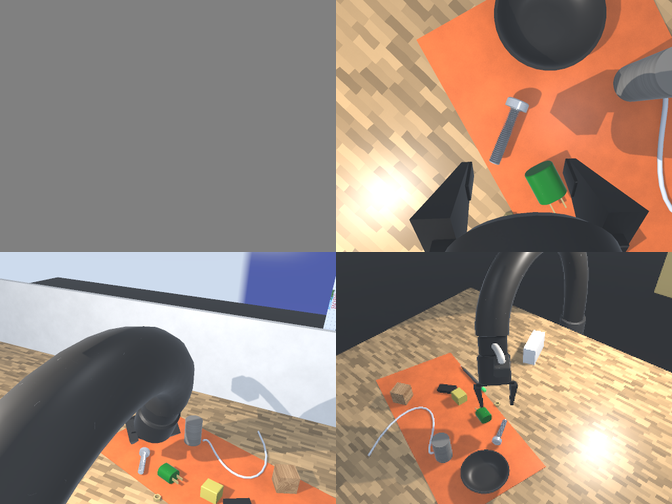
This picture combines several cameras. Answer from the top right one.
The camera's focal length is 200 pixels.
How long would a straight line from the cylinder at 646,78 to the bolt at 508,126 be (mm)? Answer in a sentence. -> The direct distance between the cylinder at 646,78 and the bolt at 508,126 works out to 123 millimetres.
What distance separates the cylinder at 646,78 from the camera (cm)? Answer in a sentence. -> The z-distance from the camera to the cylinder at 646,78 is 16.5 centimetres.
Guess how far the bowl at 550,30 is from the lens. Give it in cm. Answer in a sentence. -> The estimated depth of the bowl at 550,30 from the camera is 20.7 centimetres.
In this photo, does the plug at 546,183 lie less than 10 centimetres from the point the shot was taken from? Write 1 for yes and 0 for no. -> 0
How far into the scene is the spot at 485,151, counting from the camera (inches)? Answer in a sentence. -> The distance from the camera to the spot at 485,151 is 8.6 inches.
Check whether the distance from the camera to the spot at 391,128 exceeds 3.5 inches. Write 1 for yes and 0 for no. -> 1
